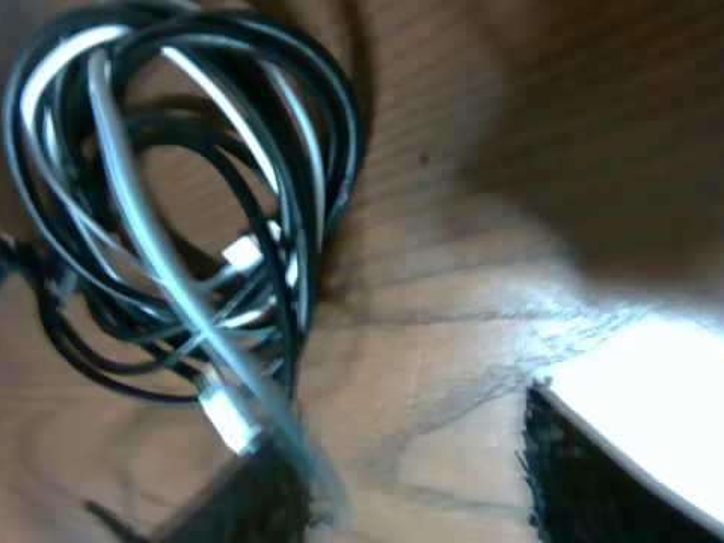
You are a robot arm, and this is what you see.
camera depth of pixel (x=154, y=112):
16 centimeters.
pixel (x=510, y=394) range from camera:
13 centimeters.
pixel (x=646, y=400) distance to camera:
11 centimeters.
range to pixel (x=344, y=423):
17 centimeters.
